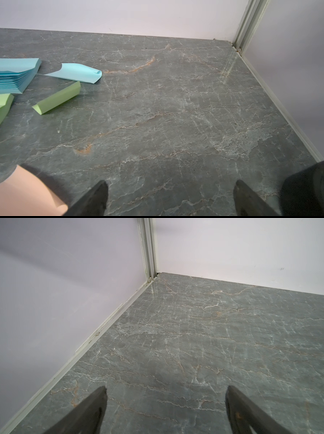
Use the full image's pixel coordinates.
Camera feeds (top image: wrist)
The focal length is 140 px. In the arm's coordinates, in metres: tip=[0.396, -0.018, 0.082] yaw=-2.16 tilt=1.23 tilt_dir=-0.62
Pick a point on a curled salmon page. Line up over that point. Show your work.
Curled salmon page: at (14, 200)
Where the gripper would land: (165, 212)
Offset right in the image ≈ -0.145 m
Offset up in the image ≈ 0.005 m
Image right, in the arm's axes = (cos(yaw), sin(yaw)) = (cos(-2.16), sin(-2.16)) = (-0.556, -0.831)
Image up, in the arm's axes = (-sin(yaw), cos(yaw)) = (0.831, -0.556)
Move = offset right * image right + offset up * image up = -0.145 * (-0.556, -0.831) + 0.005 * (0.831, -0.556) = (0.085, 0.118) m
Target = tip + move = (0.396, -0.018) + (0.085, 0.118) = (0.481, 0.100) m
Length of the move = sqrt(0.085^2 + 0.118^2) = 0.145 m
Already lined up (within 0.02 m)? 0.145 >= 0.02, so no
